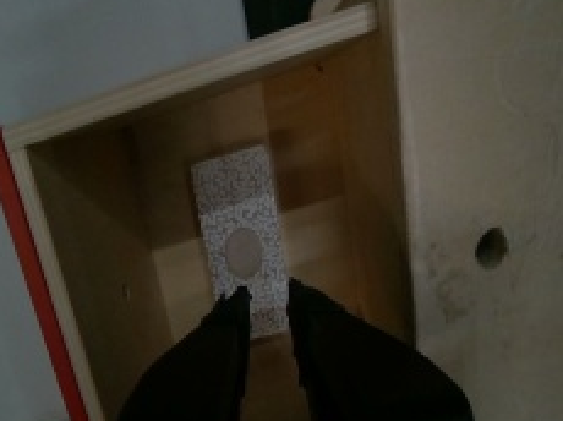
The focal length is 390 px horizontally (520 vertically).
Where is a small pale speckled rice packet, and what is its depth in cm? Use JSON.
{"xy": [241, 209], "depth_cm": 17.9}
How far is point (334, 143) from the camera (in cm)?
19.2
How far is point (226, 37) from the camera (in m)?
0.188
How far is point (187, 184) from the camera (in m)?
0.196
